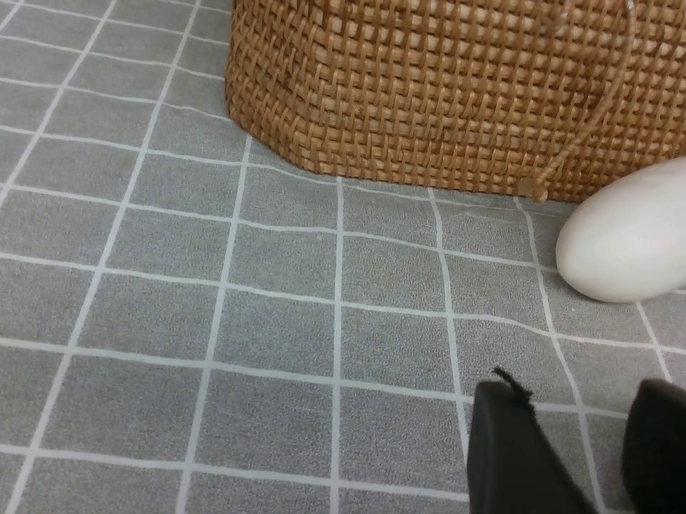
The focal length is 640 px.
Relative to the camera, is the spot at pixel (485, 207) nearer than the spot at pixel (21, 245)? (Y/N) N
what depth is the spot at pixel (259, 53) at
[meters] 0.307
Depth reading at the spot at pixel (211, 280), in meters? 0.263
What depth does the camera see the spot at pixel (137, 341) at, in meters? 0.235
